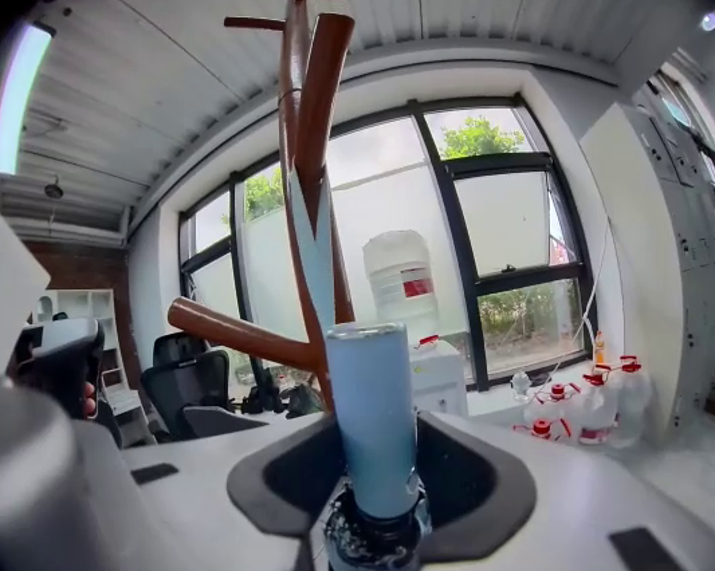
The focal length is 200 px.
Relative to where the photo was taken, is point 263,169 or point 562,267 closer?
point 562,267

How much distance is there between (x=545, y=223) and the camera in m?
1.067

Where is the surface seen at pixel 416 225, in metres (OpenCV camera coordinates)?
(0.395, -0.414, 1.332)

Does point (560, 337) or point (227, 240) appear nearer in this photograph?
point (560, 337)

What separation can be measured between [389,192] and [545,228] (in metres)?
1.142

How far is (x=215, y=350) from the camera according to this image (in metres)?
1.075

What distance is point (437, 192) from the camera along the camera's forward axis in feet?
4.078

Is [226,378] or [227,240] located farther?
[227,240]

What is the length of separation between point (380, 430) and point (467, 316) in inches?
49.02

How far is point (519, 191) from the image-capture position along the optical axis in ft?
3.693

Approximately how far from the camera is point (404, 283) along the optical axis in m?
0.703

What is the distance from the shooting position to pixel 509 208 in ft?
3.755

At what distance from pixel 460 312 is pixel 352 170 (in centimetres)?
131.5

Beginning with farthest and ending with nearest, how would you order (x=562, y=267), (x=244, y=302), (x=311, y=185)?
(x=244, y=302) → (x=562, y=267) → (x=311, y=185)

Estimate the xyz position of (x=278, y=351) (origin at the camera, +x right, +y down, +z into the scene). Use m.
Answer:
(-0.045, 0.036, 0.107)

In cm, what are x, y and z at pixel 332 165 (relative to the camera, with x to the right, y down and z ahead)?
(-21.7, -96.9, 154.4)

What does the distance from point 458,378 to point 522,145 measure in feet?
5.981

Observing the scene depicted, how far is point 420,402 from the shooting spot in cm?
63.5

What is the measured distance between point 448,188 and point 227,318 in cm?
142.7

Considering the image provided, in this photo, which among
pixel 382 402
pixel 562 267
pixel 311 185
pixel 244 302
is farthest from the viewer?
pixel 244 302

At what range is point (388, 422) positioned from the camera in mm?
78

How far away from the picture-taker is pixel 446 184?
119.5cm

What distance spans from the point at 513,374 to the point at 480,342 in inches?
15.00
